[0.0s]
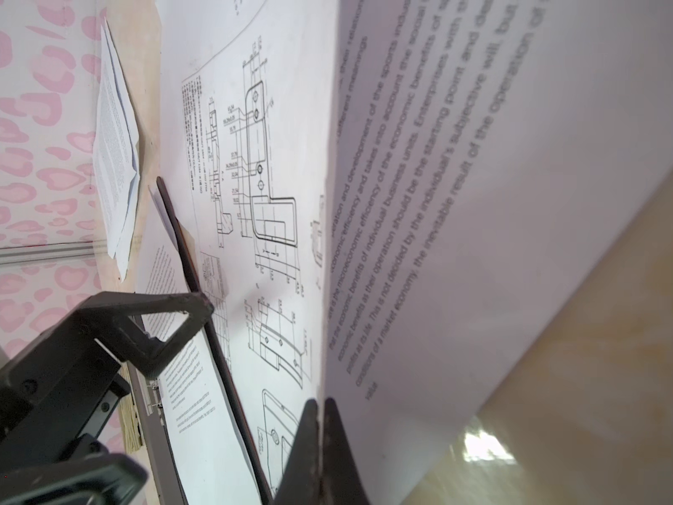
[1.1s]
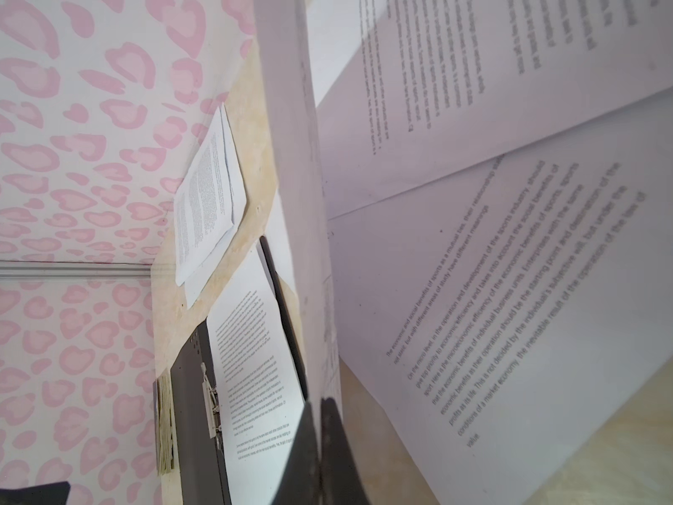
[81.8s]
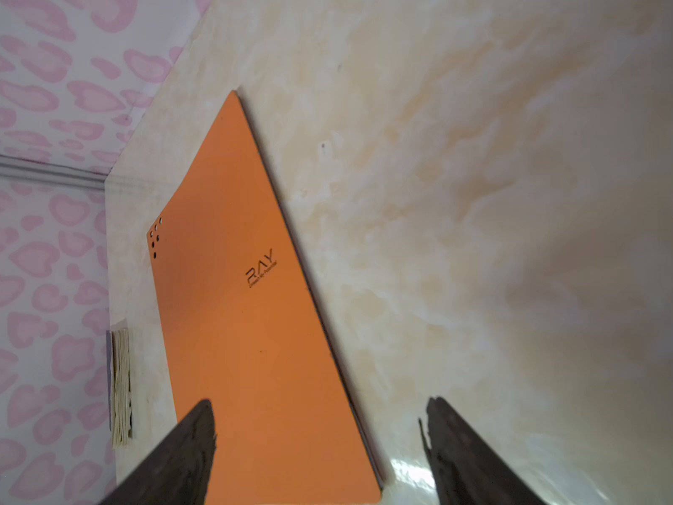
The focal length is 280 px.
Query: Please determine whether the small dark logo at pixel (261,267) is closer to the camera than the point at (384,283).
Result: no
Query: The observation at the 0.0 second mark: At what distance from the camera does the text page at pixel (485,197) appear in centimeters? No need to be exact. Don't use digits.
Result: eight centimetres
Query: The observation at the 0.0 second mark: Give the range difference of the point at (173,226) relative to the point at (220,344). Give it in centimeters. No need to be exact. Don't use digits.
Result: four centimetres
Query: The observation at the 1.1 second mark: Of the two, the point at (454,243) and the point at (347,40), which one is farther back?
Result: the point at (347,40)
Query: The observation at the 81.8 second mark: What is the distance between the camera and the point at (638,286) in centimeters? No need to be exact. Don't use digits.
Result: ten centimetres
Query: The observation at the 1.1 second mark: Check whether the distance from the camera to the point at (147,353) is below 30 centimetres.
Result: no
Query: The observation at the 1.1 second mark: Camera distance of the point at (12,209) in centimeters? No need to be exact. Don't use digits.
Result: fifty-four centimetres
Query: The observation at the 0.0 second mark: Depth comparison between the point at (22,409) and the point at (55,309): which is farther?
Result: the point at (55,309)
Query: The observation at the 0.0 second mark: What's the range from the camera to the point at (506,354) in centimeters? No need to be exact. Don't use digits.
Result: eight centimetres
